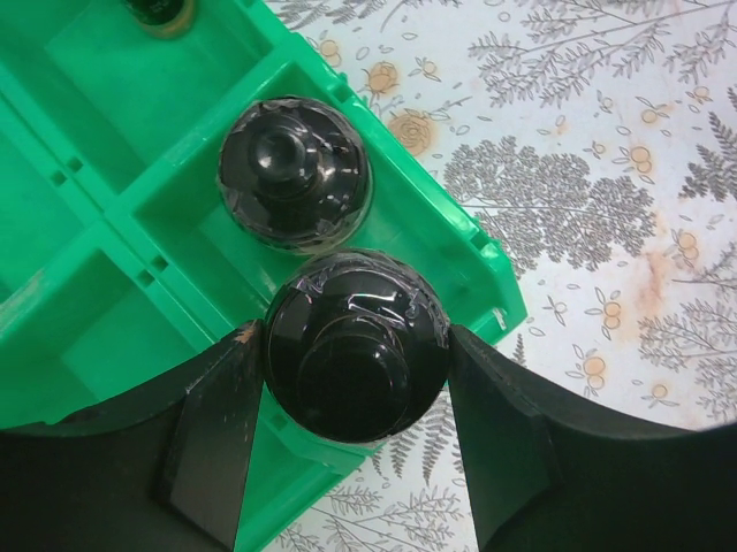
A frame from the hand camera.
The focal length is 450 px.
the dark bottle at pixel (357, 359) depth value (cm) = 11.3
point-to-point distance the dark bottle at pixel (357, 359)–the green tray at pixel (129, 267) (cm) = 13.8
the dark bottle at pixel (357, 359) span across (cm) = 5.5
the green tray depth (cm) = 20.1
